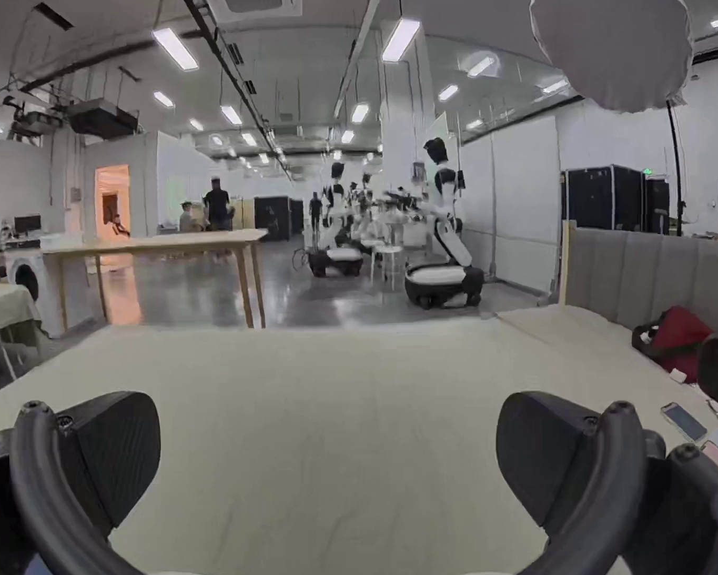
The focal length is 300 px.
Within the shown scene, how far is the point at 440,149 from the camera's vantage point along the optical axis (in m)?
2.43

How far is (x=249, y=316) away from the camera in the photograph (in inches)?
72.07

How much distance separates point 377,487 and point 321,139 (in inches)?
339.33

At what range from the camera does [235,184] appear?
6.87 metres

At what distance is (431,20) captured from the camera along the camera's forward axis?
434.0 cm

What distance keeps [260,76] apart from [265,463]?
8.49 metres

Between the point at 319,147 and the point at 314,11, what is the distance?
13.034ft

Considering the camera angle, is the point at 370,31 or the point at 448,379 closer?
the point at 448,379

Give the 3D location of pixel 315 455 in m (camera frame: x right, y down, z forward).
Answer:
(-0.069, 0.299, 0.477)

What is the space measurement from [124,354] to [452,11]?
22.404 ft

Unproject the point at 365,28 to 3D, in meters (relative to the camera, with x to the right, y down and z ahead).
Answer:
(0.230, -4.303, 3.743)

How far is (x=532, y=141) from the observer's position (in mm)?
2438

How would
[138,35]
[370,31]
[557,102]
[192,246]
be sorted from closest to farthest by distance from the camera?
1. [192,246]
2. [138,35]
3. [370,31]
4. [557,102]

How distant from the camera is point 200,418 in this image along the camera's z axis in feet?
1.78

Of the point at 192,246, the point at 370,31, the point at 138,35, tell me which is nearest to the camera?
the point at 192,246

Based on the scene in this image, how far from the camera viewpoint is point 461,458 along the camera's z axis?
1.505ft

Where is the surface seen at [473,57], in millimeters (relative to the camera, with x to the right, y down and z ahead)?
(2998, -5498, 5558)

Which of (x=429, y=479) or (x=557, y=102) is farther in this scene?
(x=557, y=102)

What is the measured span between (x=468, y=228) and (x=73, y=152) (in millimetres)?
8485

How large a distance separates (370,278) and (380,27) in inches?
213.36

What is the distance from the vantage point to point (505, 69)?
5.84m

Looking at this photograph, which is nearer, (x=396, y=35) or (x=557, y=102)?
(x=396, y=35)

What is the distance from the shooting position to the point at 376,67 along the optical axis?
576.8 cm
